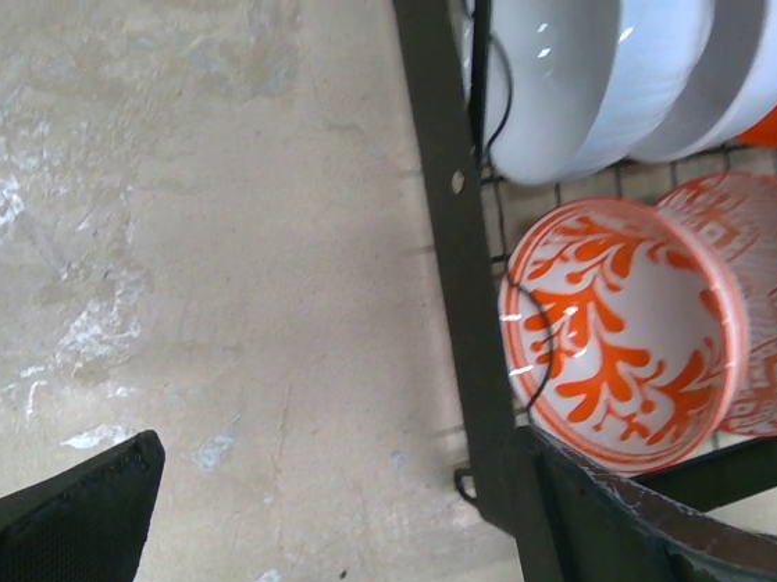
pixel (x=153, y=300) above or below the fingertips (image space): above
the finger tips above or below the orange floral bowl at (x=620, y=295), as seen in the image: below
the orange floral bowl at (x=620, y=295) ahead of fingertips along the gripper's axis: 12 cm
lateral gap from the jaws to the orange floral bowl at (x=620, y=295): right by 12 cm
